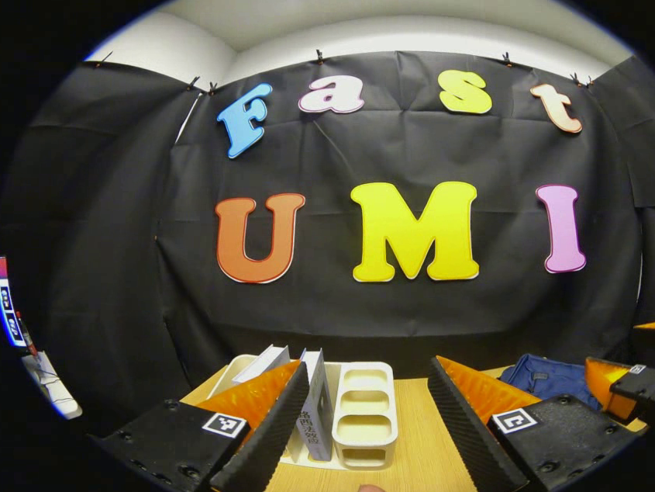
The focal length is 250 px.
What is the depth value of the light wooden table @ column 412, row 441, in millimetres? 304 millimetres
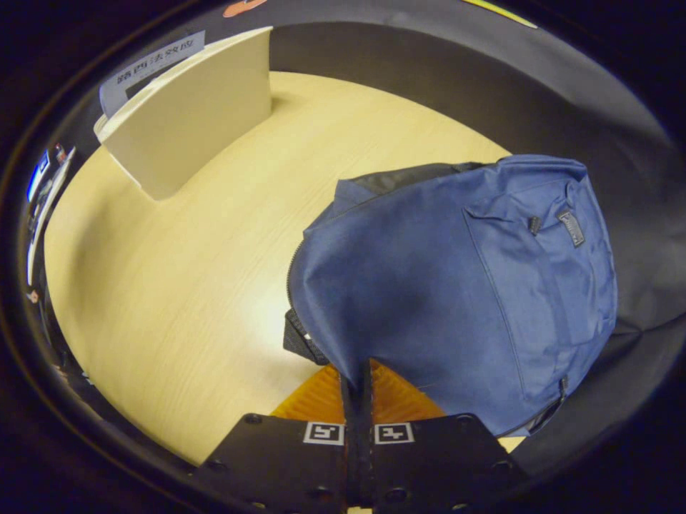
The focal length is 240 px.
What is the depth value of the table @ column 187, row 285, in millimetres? 184 millimetres
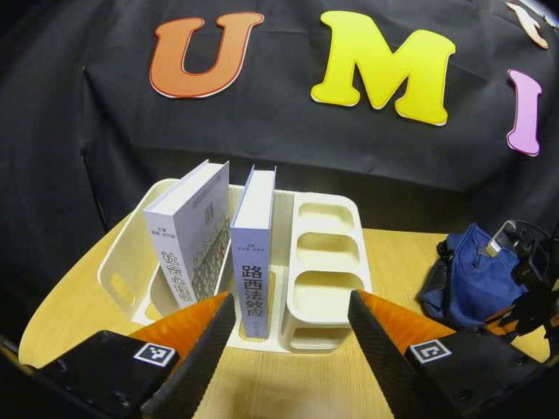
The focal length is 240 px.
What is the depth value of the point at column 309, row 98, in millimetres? 425 millimetres
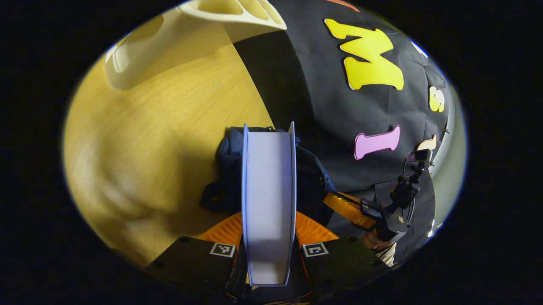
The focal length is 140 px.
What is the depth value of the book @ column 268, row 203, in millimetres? 102 millimetres
